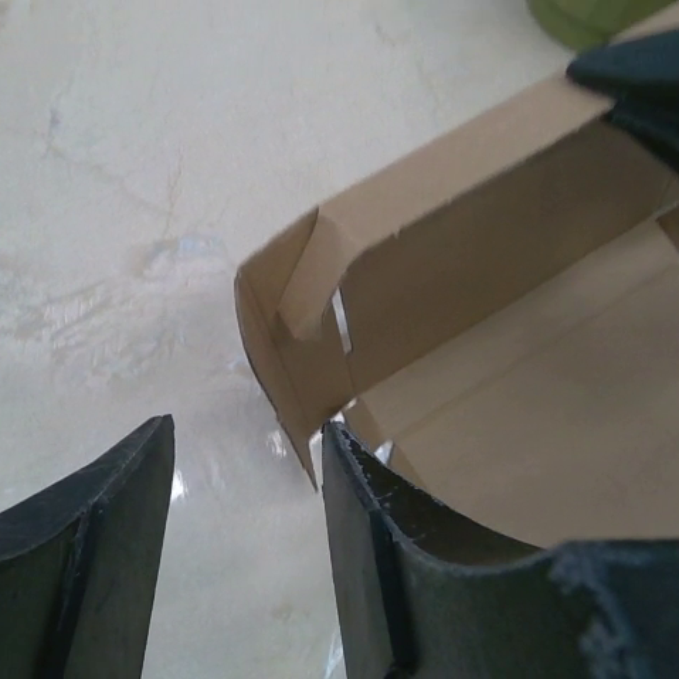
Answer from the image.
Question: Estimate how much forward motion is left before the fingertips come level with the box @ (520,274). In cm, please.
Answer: 13.2 cm

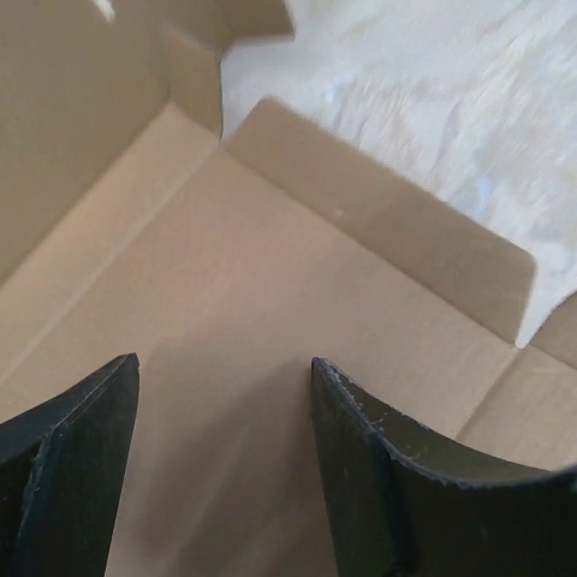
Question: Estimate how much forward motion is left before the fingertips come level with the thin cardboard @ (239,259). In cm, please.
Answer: 3.9 cm

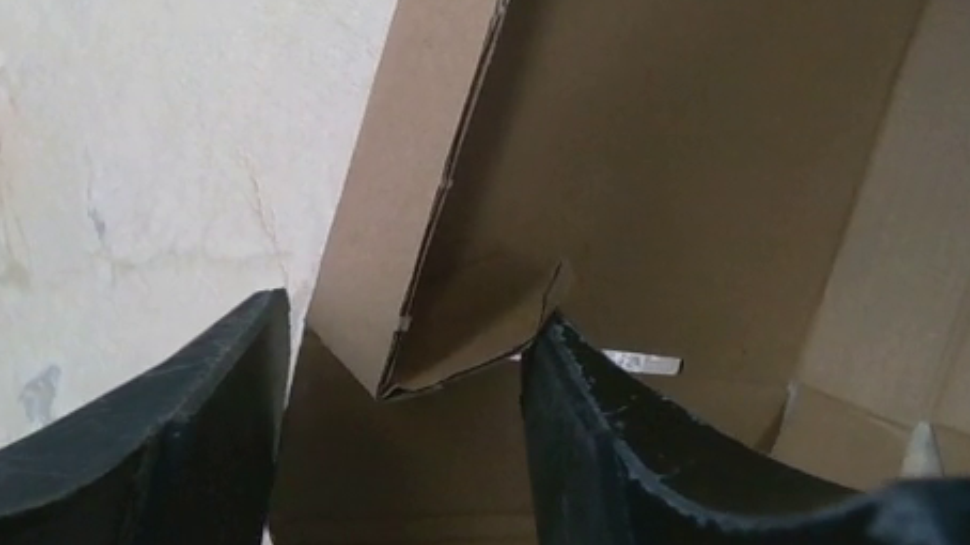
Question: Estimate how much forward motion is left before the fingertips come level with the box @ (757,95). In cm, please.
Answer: 4.2 cm

